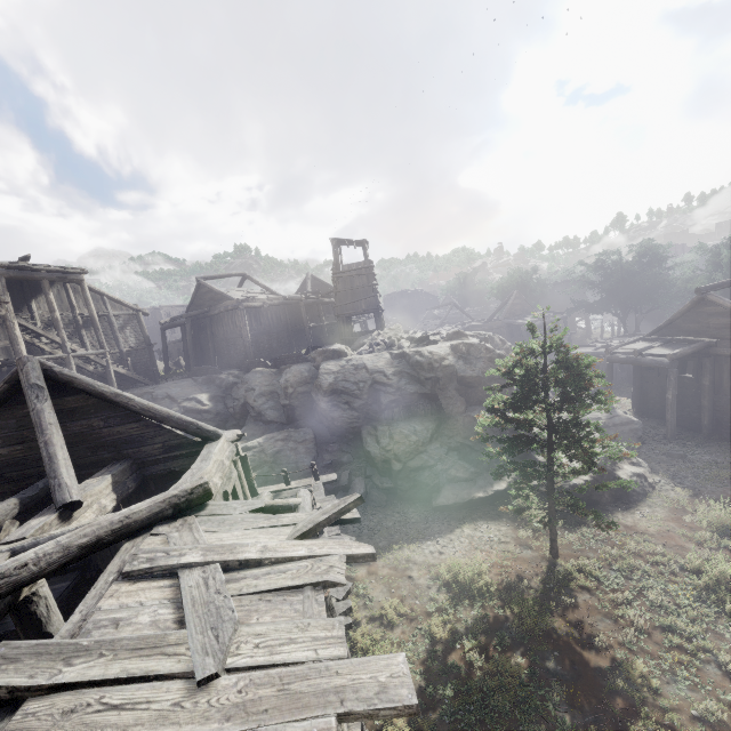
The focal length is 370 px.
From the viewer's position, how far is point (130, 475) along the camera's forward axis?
10055 millimetres

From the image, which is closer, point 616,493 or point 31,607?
point 31,607

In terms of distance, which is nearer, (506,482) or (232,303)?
(506,482)

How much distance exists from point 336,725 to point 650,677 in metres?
9.42

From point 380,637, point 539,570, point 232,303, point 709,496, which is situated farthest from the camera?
point 232,303

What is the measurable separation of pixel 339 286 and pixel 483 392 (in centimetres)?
1552

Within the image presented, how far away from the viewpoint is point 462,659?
30.1ft

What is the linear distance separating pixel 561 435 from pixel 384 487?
28.8 ft

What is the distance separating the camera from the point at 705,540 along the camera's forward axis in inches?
481

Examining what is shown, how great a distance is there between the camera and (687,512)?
13.8 meters

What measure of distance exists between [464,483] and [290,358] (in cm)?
1497

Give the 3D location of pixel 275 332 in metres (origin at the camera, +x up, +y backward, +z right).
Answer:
(2.97, -33.38, -8.19)

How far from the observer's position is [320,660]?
11.7 ft

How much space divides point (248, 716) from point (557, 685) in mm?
8546

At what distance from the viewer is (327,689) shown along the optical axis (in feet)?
10.8

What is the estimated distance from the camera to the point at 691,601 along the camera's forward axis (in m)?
10.0

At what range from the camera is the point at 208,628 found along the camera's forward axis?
379cm

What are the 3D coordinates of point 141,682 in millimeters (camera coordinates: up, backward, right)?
(-2867, -3307, -2030)

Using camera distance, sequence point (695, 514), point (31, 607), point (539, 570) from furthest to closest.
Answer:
1. point (695, 514)
2. point (539, 570)
3. point (31, 607)

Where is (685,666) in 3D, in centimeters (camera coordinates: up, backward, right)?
(-693, -842, 738)

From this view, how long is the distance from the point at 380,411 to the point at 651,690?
13523 mm

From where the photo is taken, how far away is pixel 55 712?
9.89 ft
